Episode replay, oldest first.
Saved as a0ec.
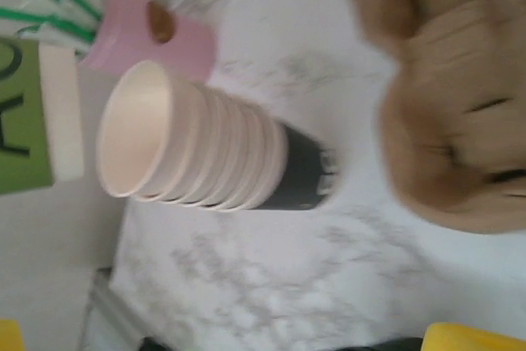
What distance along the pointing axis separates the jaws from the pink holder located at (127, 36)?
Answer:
It's 42.0cm.
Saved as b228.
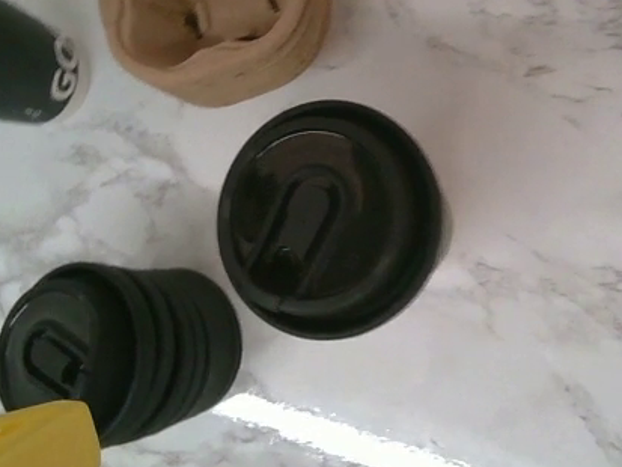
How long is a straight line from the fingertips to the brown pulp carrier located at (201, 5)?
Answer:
The brown pulp carrier located at (201, 5) is 29.0cm away.
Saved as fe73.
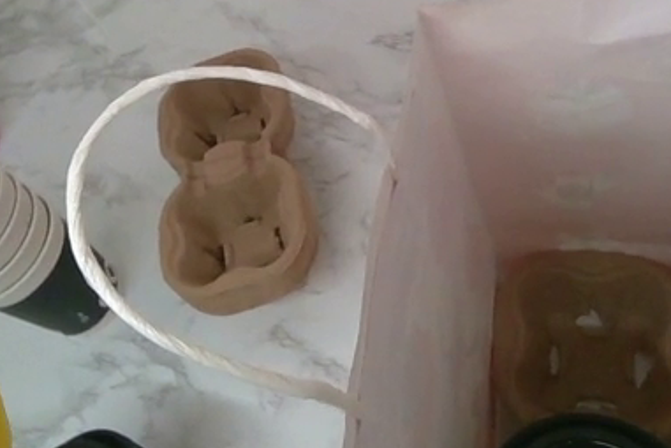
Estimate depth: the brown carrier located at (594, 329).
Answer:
Close to 41.8cm.
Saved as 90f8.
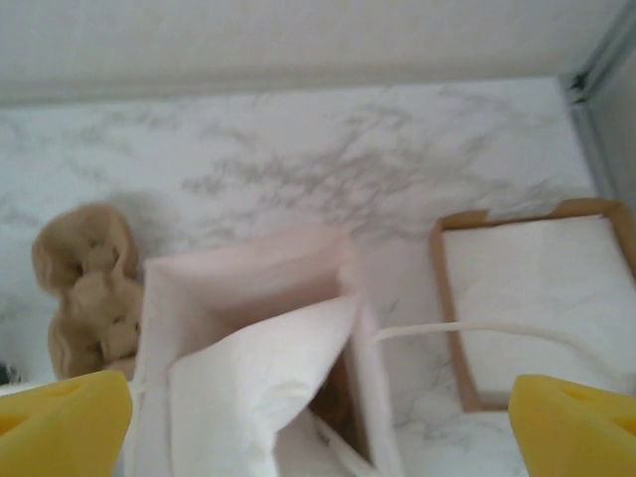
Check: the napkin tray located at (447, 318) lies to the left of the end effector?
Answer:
No
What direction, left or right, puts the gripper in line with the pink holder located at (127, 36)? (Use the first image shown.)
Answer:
left
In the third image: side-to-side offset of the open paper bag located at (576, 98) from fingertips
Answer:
8.9cm right to line up with the open paper bag located at (576, 98).
